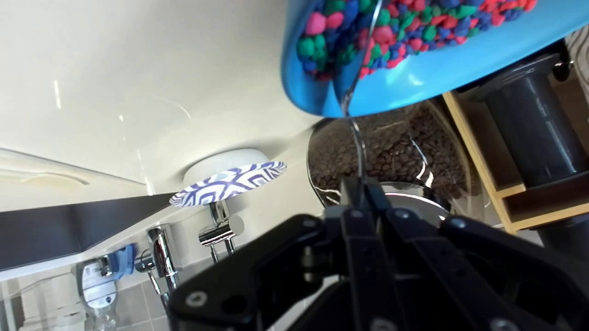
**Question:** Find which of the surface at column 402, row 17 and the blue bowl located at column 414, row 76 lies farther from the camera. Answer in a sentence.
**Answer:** The more distant is the blue bowl located at column 414, row 76.

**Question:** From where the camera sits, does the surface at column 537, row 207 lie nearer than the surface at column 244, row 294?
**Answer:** no

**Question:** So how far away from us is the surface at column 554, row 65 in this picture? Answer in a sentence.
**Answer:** The depth is 35.9 cm.

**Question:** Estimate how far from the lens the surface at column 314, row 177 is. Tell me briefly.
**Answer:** Looks like 38.2 cm.

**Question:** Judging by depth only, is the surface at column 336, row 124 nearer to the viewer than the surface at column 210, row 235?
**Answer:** yes

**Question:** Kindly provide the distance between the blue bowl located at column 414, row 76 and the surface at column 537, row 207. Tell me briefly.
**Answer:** 26.7 cm or so.

